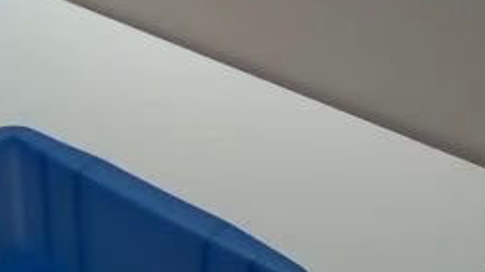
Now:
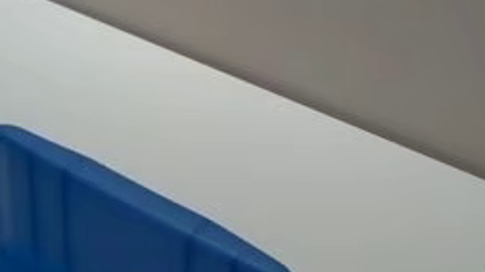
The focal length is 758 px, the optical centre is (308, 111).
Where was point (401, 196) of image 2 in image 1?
[416, 193]
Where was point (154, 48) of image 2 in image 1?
[163, 45]
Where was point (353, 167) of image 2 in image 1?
[367, 164]
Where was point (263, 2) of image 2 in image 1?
out of view
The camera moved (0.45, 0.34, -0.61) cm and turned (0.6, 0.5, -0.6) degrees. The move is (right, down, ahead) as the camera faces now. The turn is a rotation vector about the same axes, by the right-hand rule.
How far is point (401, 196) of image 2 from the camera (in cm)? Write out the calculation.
In image 1: (416, 193)
Lens distortion: small
Without the rotation = (416, 193) rotated by (-0.6, -0.5, 0.6) degrees = (408, 202)
Shift in x = 408 - 401 = 7 px, too small to triangulate
Estimated depth: about 48.4 cm
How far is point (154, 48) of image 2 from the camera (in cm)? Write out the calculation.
In image 1: (163, 45)
Lens distortion: small
Without the rotation = (163, 45) rotated by (-0.6, -0.5, 0.6) degrees = (157, 51)
Shift in x = 157 - 154 = 3 px, too small to triangulate
Estimated depth: about 60.8 cm
